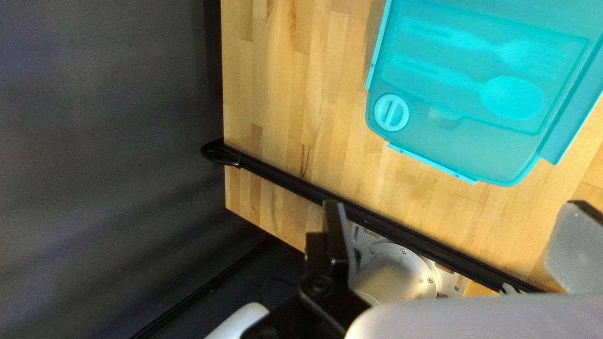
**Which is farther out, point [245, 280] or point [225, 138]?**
Point [245, 280]

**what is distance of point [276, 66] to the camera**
605 millimetres

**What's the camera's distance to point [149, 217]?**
827 millimetres

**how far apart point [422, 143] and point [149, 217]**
635 millimetres

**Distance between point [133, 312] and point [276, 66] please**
656 millimetres

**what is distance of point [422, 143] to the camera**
415 millimetres

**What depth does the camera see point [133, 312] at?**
861 millimetres

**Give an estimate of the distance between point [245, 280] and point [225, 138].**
520 millimetres

